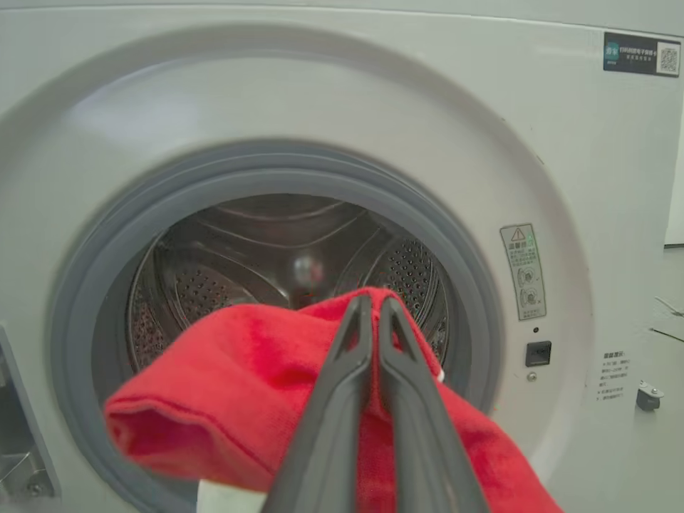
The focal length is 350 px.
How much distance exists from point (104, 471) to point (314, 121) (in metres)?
0.29

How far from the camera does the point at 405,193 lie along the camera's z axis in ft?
0.76

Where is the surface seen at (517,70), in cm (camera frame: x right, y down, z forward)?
(10.9, -11.6, 20.8)

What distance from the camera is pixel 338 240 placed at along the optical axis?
57.2 centimetres

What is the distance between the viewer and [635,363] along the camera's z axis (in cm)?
25.4

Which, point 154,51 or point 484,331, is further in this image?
point 484,331

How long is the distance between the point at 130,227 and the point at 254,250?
0.37 metres

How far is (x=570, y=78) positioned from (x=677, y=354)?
4.731 feet

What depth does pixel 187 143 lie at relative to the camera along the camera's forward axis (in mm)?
223

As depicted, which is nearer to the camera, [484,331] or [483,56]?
[483,56]

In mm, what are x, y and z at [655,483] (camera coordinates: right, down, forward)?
(647, 471, 605)

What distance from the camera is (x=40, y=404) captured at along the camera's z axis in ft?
0.81

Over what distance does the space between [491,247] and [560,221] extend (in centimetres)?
5.1

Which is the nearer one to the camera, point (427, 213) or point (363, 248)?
point (427, 213)

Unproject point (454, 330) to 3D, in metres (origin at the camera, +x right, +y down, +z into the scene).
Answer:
(0.092, 0.060, 0.271)

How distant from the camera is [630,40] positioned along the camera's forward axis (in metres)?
0.21

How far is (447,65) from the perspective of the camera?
0.678ft

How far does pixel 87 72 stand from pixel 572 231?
315 mm

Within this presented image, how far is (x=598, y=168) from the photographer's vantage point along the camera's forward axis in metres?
0.22

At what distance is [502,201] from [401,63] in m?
0.11

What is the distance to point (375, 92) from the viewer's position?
0.22 m
